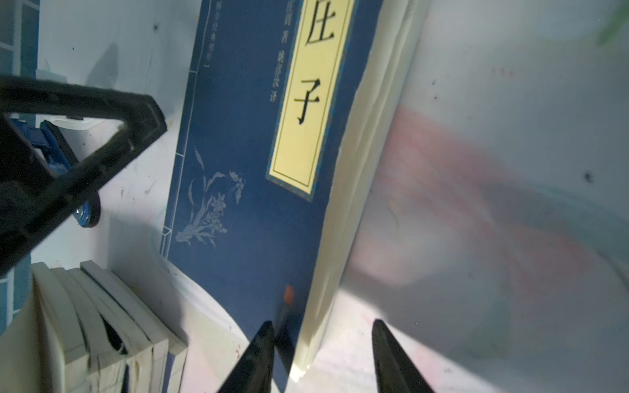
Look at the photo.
The book at pixel (287, 118): offset from the fingertips, in the hand frame? Roughly is fine.
I'd say 18 millimeters to the left, 73 millimeters up and 47 millimeters forward.
Up or down, and how much, to bring the fingers in line with the yellow label at pixel (326, 15) in the wrist camera picture? Roughly is fine.
Move 111 millimeters up.
How far ahead of your fingertips is the yellow label at pixel (326, 15), counting only the way the gripper faces? Roughly is fine.
Around 53 millimeters to go.
